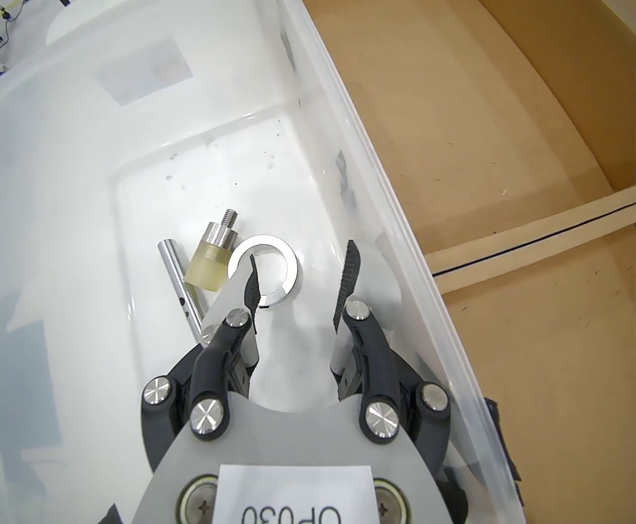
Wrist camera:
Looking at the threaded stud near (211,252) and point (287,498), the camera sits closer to point (287,498).
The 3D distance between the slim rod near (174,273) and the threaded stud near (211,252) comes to 4.0 cm.
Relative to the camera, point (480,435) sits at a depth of 7.0 cm.
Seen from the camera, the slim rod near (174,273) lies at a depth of 18.3 cm.
